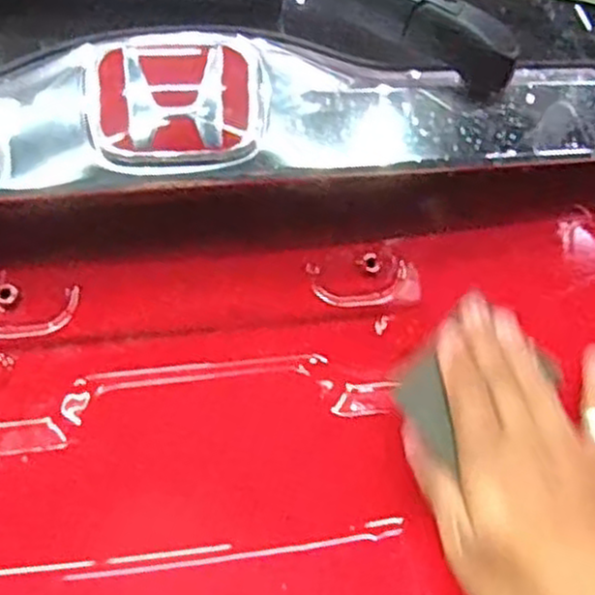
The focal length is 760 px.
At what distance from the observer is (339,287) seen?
17.99 inches

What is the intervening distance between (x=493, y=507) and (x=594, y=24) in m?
0.331

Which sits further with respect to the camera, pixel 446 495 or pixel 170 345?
pixel 170 345

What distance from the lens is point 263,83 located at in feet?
1.379

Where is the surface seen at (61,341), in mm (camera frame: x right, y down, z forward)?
(-134, 25, 441)

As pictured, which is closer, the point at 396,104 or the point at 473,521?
the point at 473,521

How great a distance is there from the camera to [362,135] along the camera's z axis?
1.381 ft

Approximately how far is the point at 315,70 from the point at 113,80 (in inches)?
4.38

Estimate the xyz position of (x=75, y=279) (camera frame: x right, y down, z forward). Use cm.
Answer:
(-12.7, -1.1, 44.6)

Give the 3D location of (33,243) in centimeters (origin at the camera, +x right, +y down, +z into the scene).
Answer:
(-15.0, -3.1, 44.2)

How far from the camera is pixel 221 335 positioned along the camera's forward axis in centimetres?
44.8

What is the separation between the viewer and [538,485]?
367 mm

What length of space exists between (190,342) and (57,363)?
0.074 meters

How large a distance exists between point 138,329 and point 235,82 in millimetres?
150

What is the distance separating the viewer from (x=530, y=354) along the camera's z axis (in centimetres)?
43.9

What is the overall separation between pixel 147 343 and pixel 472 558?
21.3 cm

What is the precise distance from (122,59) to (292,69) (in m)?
0.093

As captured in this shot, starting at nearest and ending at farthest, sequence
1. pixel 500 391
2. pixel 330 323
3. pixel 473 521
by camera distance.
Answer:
pixel 473 521 → pixel 500 391 → pixel 330 323

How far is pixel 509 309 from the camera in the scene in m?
0.456

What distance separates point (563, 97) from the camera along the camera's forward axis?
1.478 feet

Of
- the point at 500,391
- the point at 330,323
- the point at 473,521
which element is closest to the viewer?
the point at 473,521

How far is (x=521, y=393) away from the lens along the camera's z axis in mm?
413
